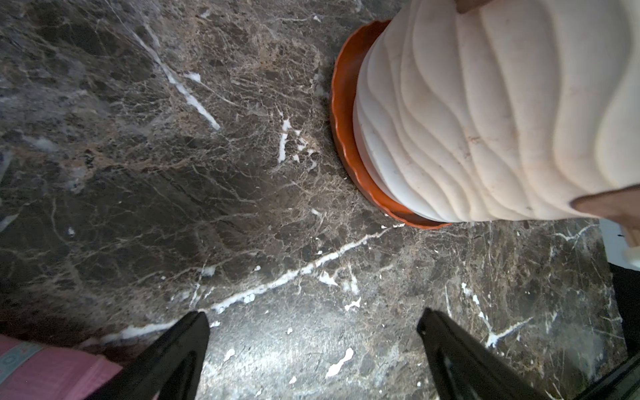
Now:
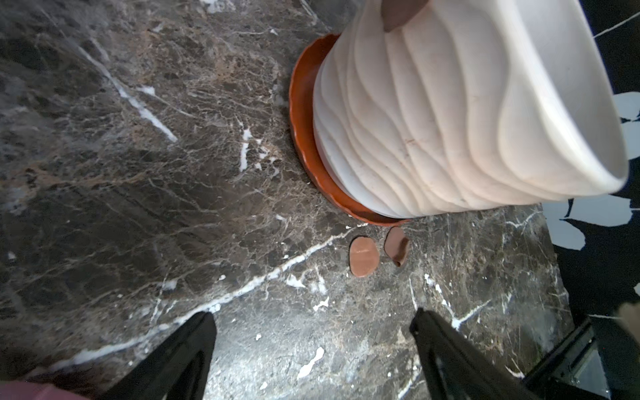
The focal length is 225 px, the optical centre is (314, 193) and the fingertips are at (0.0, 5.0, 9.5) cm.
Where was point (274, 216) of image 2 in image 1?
[309, 210]
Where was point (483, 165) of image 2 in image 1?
[568, 170]
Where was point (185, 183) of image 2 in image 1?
[226, 172]
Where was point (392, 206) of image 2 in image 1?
[438, 209]
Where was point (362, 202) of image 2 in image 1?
[402, 202]
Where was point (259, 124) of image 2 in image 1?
[298, 115]
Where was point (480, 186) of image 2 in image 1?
[557, 193]
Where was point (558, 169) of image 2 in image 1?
out of view
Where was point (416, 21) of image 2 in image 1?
[500, 0]
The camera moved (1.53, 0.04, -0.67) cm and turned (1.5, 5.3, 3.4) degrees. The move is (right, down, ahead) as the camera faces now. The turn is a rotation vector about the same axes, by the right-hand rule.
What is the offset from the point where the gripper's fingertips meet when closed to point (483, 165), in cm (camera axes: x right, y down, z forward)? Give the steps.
Match in image 1: (568, 170)
Lens distortion: small
Corrected for the turn = (568, 170) rotated by (-1.5, -5.3, -3.4) degrees = (523, 165)
Parallax in x = 523 - 483 = 40 px
Pixels from centre = 523 - 314 = 209 px
Depth = (focal length * move right - pixels from centre * move ahead) / parallax = (225 * 1.53 - 209 * (-0.67)) / 40 = (344.25 - (-140.03)) / 40 = 484.28 / 40 = 12.1 cm
Right of the camera = (x - centre x) * depth / focal length = (483 - 314) * 12.1 / 225 = 9.1 cm
Down from the camera = (y - centre y) * depth / focal length = (165 - 193) * 12.1 / 225 = -1.5 cm
Offset = (right, down, depth) - fingertips = (9.1, -1.5, 12.1) - (0.0, 5.0, 9.5) = (9.1, -6.5, 2.6) cm
Is that point where the fingertips would close? no
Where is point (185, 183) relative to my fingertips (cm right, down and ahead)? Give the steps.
Match in image 1: (226, 172)
Lens distortion: small
Corrected for the turn = (226, 172) rotated by (-1.5, -5.3, -3.4) degrees = (200, 183)
Parallax in x = 200 - 185 = 15 px
Pixels from centre = 200 - 314 = -114 px
Depth = (focal length * move right - pixels from centre * move ahead) / parallax = (225 * 1.53 - (-114) * (-0.67)) / 15 = (344.25 - 76.38) / 15 = 267.87 / 15 = 17.9 cm
Right of the camera = (x - centre x) * depth / focal length = (185 - 314) * 17.9 / 225 = -10.3 cm
Down from the camera = (y - centre y) * depth / focal length = (183 - 193) * 17.9 / 225 = -0.8 cm
Offset = (right, down, depth) - fingertips = (-10.3, -0.8, 17.9) - (0.0, 5.0, 9.5) = (-10.3, -5.8, 8.4) cm
Is that point where the fingertips would close? no
